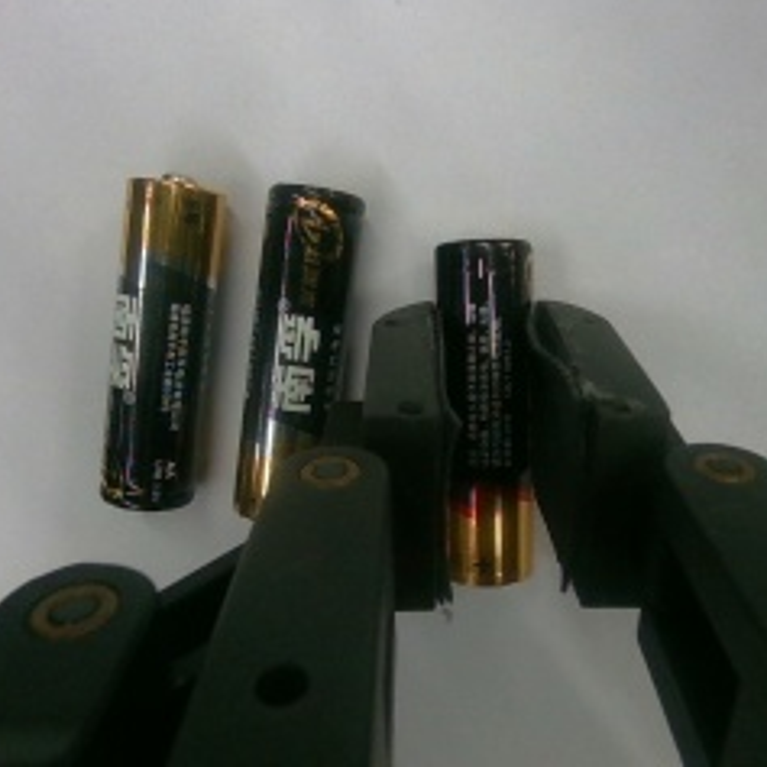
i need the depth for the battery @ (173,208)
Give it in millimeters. 101 mm.
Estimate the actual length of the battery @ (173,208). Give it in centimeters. 4.9 cm.
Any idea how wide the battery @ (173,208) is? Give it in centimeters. 1.4 cm.
